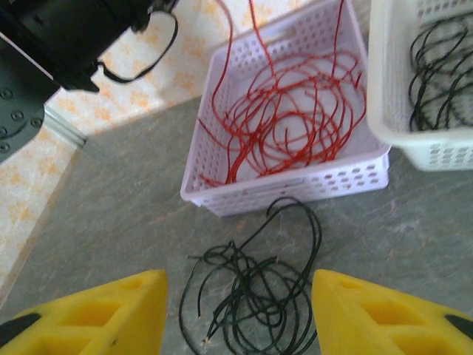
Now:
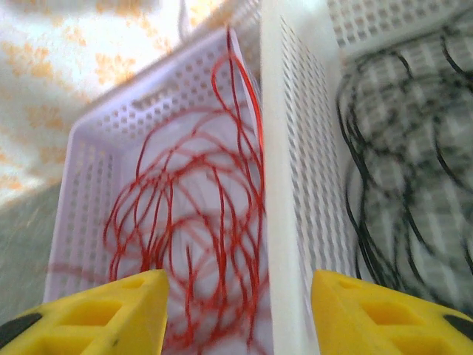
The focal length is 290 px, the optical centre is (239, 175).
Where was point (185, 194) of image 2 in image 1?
[289, 101]
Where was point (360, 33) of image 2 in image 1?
[436, 6]
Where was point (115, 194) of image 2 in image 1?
[230, 105]
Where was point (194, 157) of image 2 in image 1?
[296, 81]
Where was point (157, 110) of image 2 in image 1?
[274, 50]
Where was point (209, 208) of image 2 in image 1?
[305, 109]
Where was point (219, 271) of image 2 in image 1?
[309, 141]
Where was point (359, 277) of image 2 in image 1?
[411, 130]
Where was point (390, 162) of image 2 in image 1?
[442, 77]
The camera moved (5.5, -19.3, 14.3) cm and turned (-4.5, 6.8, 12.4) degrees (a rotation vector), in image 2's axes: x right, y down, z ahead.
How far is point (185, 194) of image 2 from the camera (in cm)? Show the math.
Match in image 1: (289, 101)
Lens distortion: small
With the camera's turn undone = (289, 101) rotated by (4.5, -6.8, -12.4) degrees = (235, 72)
Parallax in y = 72 - 194 = -122 px
Pixels from centre = 72 - 175 = -103 px
Depth = (focal length * move down - pixels from centre * move ahead) / parallax = (290 * (-19.3) - (-103) * 14.3) / (-122) = (-5597 - (-1472.9)) / (-122) = -4124.1 / (-122) = 33.8 cm
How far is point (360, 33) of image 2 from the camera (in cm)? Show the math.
Match in image 1: (436, 6)
Lens distortion: small
With the camera's turn undone = (436, 6) rotated by (4.5, -6.8, -12.4) degrees = (357, -49)
Parallax in y = -49 - 33 = -82 px
Pixels from centre = -49 - 175 = -224 px
Depth = (focal length * move down - pixels from centre * move ahead) / parallax = (290 * (-19.3) - (-224) * 14.3) / (-82) = (-5597 - (-3203.2)) / (-82) = -2393.8 / (-82) = 29.2 cm
